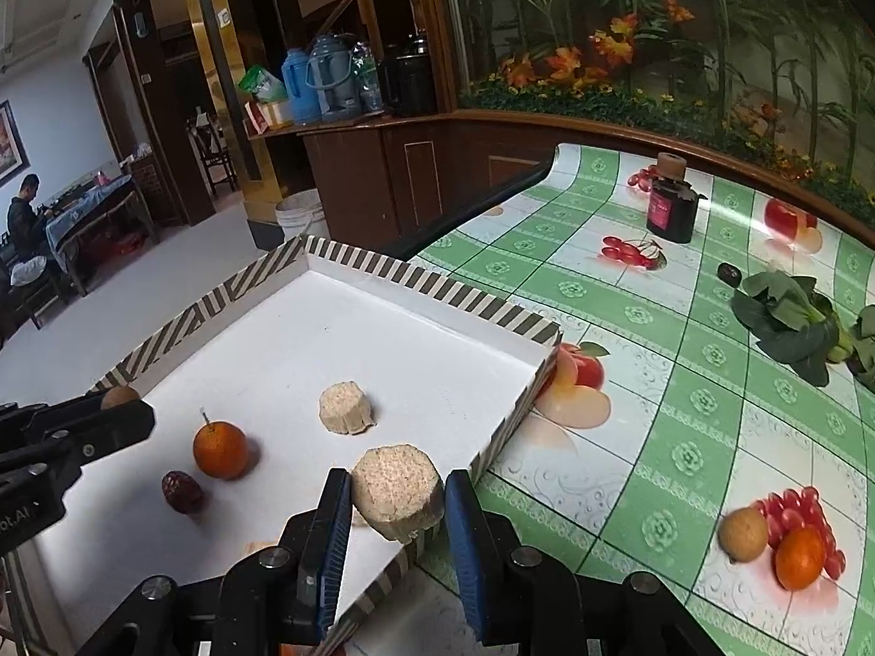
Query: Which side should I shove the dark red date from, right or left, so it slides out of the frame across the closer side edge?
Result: Right.
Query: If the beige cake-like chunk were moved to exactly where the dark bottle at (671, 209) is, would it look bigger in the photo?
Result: No.
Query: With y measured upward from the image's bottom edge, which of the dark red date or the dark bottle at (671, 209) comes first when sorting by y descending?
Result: The dark bottle.
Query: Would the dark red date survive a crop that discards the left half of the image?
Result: No.
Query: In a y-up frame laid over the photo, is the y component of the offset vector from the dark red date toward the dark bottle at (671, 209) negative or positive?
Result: Positive.
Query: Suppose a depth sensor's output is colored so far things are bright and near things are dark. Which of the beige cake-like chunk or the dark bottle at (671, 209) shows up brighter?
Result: The dark bottle.
